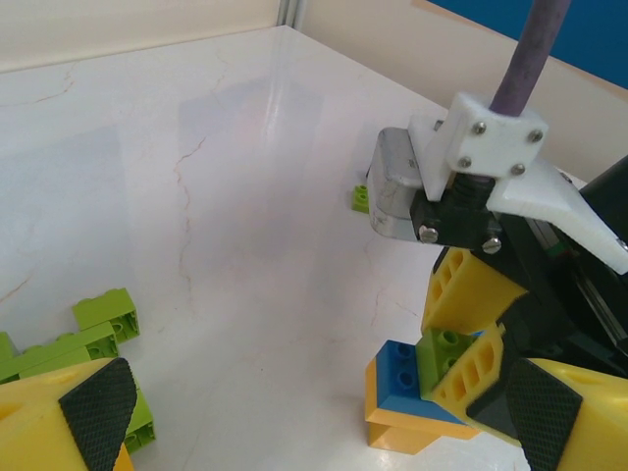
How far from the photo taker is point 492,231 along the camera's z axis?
0.122m

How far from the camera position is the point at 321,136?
49.6cm

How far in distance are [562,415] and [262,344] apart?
0.224 m

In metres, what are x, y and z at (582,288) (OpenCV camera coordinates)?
(0.089, 0.018, 0.126)

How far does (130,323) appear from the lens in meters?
0.245

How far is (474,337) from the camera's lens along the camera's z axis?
0.198 metres

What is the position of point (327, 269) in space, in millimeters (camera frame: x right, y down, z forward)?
(11, 30, 341)

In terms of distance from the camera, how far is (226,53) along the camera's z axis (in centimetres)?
60.3

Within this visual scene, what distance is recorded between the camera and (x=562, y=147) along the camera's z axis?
625 mm

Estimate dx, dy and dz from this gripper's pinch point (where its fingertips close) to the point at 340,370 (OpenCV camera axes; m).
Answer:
(0.017, 0.063, 0.184)

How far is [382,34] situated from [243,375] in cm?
67.1

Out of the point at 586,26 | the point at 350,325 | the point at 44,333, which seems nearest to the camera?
the point at 44,333

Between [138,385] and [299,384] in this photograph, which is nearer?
[138,385]

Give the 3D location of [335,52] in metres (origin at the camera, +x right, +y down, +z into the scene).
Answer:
(0.039, -0.343, 0.721)

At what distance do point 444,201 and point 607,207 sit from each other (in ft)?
0.219

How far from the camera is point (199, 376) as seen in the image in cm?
25.0

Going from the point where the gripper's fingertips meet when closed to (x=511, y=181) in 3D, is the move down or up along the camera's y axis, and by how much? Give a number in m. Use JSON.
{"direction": "up", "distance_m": 0.051}

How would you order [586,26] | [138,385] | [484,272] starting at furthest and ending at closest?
[586,26]
[138,385]
[484,272]

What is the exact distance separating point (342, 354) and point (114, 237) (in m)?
0.204

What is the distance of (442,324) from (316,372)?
4.30 inches

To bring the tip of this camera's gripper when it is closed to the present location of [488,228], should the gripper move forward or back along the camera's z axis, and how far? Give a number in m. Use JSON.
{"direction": "forward", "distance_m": 0.027}

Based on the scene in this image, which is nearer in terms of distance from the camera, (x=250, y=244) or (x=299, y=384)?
(x=299, y=384)

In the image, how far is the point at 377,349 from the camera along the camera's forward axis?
0.296m

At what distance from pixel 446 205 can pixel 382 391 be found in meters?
0.126

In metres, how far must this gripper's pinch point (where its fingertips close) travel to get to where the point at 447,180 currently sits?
0.065

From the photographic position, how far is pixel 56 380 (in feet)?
0.255
